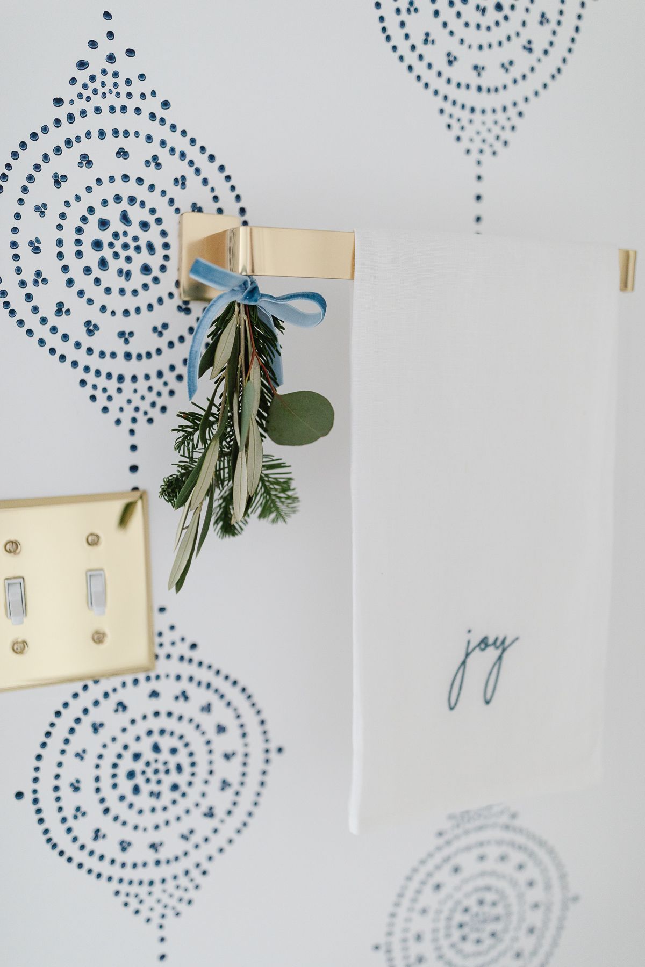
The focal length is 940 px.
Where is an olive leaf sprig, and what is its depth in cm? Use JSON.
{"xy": [237, 438], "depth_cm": 59.6}
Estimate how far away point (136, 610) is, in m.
0.669
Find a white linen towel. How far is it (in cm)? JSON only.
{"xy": [481, 517], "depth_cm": 66.2}
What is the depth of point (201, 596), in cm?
69.2
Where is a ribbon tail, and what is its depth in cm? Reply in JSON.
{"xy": [201, 337], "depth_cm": 54.5}
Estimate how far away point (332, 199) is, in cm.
68.6
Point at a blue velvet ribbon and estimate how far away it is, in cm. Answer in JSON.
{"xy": [246, 298], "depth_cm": 56.4}
